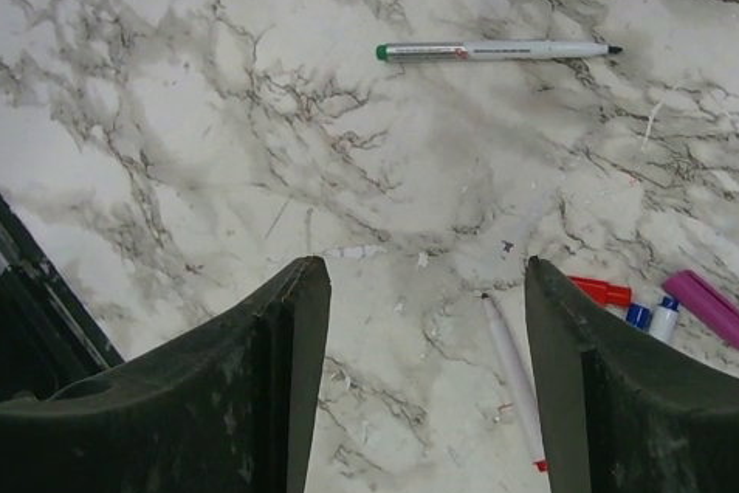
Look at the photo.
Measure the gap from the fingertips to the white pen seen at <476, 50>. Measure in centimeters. 20.3 cm.
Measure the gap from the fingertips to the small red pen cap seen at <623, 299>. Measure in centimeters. 15.5 cm.
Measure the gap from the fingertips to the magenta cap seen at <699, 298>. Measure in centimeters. 16.6 cm.
